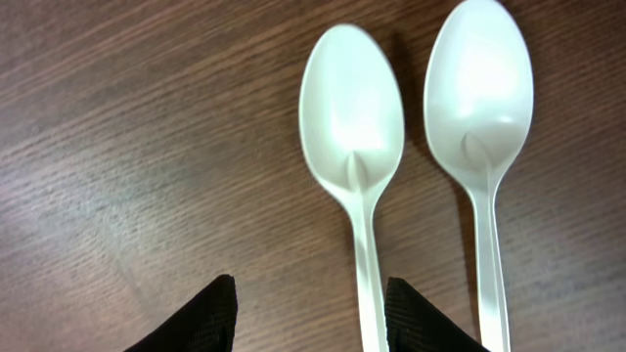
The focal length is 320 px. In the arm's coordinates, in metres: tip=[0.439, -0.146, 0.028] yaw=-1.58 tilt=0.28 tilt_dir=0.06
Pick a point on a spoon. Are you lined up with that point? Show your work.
Spoon: pixel (350, 104)
Spot straight below the gripper: (312, 243)
Gap right in the image ≈ 0.013 m
Gap up in the image ≈ 0.056 m
Image right, in the arm's axes = (cos(yaw), sin(yaw)) = (cos(-1.58), sin(-1.58)) = (-0.009, -1.000)
Image up, in the arm's axes = (-sin(yaw), cos(yaw)) = (1.000, -0.009)
Move = gap right × image right + gap up × image up = 0.013 × (-0.009, -1.000) + 0.056 × (1.000, -0.009) = (0.056, -0.014) m
Goal = tip + move = (0.439, -0.146) + (0.056, -0.014) = (0.495, -0.160) m
Distance to move = √(0.056² + (-0.014)²) = 0.058 m
Lined up (within 0.02 m)? 0.058 ≥ 0.02, so no
